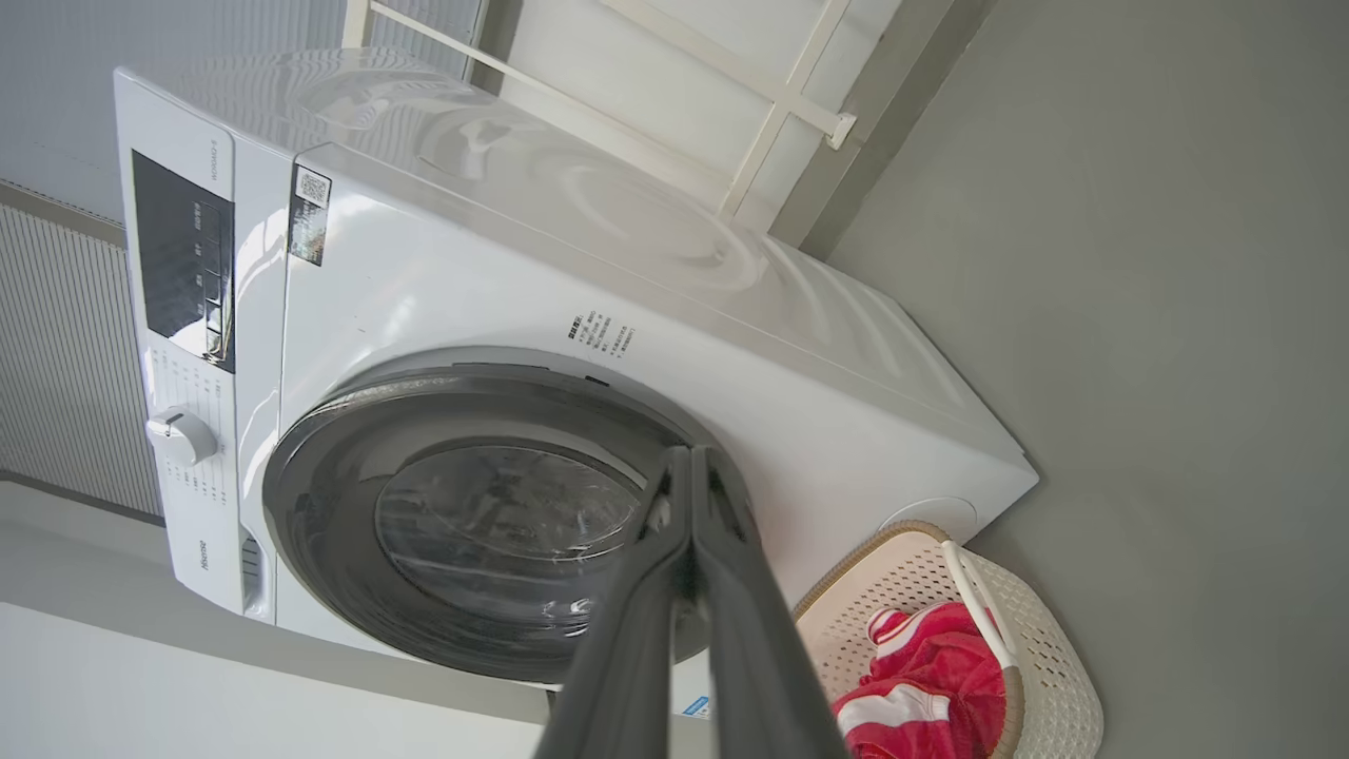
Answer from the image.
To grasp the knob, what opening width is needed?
53 mm
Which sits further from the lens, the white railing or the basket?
the white railing
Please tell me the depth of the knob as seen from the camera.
460 mm
